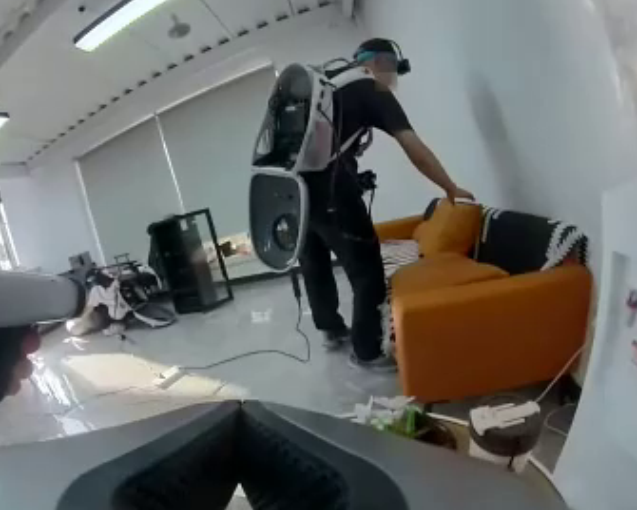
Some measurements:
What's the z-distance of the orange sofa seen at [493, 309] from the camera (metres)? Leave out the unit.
0.84
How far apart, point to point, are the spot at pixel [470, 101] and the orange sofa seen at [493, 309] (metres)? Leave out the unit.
1.13
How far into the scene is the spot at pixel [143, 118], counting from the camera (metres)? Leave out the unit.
3.25
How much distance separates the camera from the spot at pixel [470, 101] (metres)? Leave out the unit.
1.39
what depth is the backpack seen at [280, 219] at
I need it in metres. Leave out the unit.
1.25
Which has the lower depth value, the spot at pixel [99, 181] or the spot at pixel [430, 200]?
spot at pixel [430, 200]
